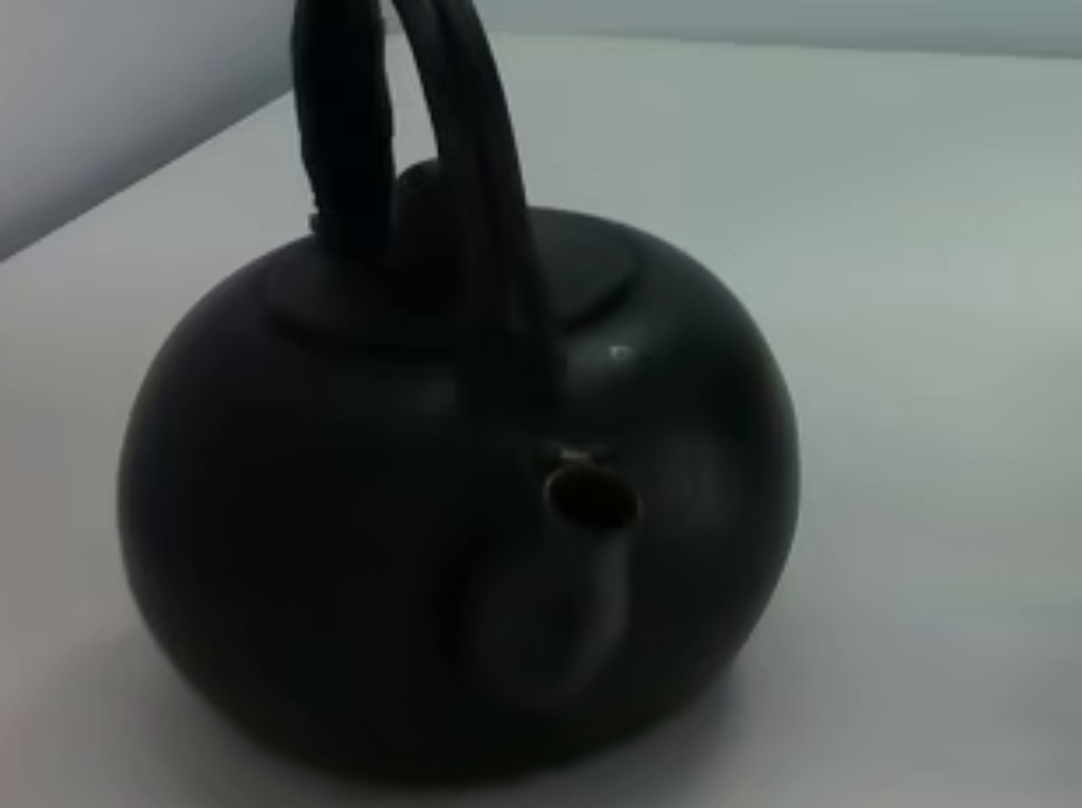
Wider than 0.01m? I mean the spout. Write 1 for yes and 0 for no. 1
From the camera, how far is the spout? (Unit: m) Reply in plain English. The range from the camera to the spout is 0.369m.
